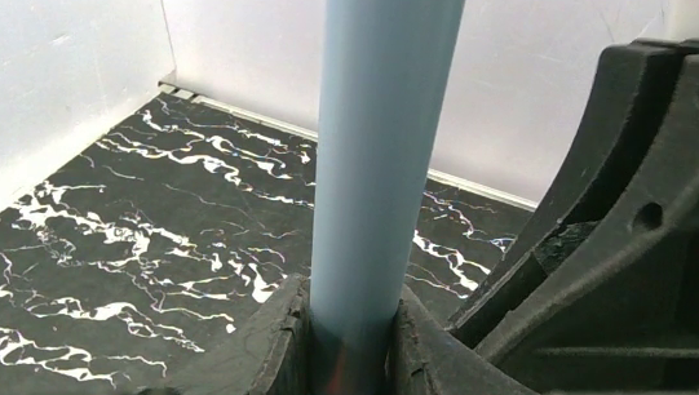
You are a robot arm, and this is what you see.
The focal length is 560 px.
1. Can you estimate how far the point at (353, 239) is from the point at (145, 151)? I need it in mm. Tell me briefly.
The point at (353, 239) lies at a distance from the point at (145, 151) of about 609 mm.
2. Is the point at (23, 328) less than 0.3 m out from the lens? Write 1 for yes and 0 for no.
0
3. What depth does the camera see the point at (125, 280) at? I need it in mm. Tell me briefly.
Along the camera's viewing axis, the point at (125, 280) is 511 mm out.
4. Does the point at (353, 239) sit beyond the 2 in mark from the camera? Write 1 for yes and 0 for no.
1
